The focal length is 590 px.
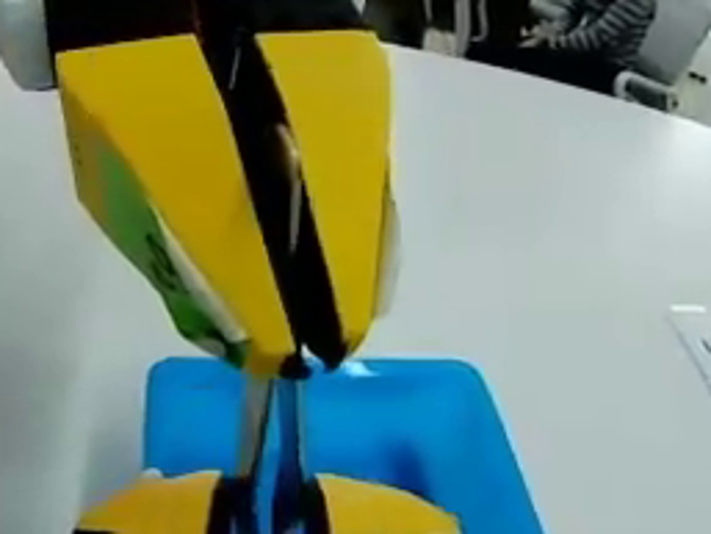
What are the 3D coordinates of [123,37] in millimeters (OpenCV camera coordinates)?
(-32, -32, 73)

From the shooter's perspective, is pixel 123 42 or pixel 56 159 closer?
pixel 123 42

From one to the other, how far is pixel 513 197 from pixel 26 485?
38.4cm

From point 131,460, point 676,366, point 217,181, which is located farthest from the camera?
point 676,366

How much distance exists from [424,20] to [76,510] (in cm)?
228.0

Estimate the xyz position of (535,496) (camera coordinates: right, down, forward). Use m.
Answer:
(0.083, 0.103, 0.241)

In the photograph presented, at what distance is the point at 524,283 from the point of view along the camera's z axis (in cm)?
36.1

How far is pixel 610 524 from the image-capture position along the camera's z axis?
23.6cm

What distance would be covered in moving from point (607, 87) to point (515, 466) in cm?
200.4

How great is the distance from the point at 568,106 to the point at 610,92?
4.667ft

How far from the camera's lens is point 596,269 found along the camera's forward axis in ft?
1.30

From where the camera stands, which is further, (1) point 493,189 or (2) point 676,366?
(1) point 493,189

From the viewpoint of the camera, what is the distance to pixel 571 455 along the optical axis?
10.40 inches

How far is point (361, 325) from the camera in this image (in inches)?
2.74

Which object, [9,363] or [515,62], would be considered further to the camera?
[515,62]

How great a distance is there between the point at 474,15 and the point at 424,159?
198.8cm

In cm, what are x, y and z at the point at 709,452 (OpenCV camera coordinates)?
(20.8, 11.0, 28.3)

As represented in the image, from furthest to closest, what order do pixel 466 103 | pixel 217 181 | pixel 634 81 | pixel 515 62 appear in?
pixel 515 62, pixel 634 81, pixel 466 103, pixel 217 181

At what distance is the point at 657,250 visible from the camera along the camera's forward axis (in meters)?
0.45

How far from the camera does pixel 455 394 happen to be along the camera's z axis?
21.9 centimetres

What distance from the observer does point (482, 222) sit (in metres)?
0.41

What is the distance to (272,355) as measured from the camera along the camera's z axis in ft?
0.21
